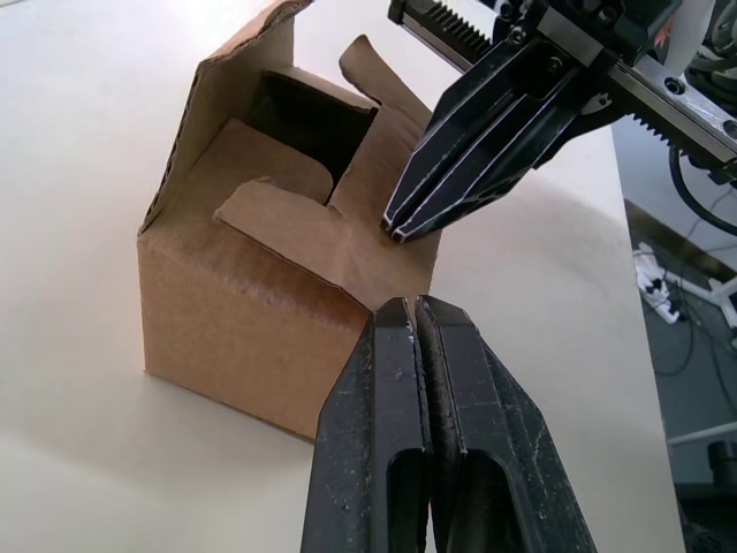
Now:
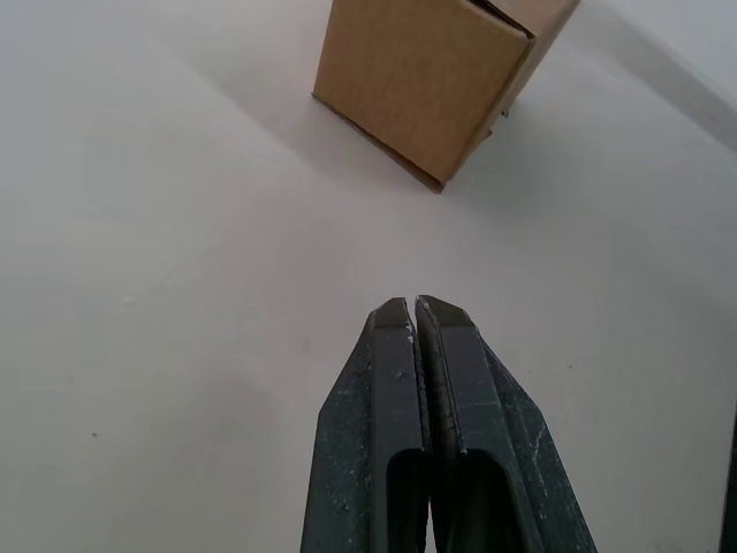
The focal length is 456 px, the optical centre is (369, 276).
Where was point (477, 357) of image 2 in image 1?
on the gripper
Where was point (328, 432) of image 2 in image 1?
on the gripper
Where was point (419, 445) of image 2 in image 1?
on the gripper
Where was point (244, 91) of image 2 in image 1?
[41, 379]
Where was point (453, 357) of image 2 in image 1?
on the gripper
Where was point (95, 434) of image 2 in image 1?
out of view
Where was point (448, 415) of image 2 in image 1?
on the gripper
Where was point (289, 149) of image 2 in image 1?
[121, 456]
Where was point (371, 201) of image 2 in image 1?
[249, 495]
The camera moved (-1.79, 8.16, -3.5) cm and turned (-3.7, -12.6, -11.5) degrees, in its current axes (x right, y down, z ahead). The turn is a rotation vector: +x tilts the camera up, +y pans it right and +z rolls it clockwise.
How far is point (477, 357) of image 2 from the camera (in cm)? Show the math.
Match in image 1: it moves with the camera, so can't triangulate
Depth by eye ~ 7.0 cm
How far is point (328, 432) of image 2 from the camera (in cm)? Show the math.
Match in image 1: it moves with the camera, so can't triangulate
Depth by eye ~ 6.2 cm
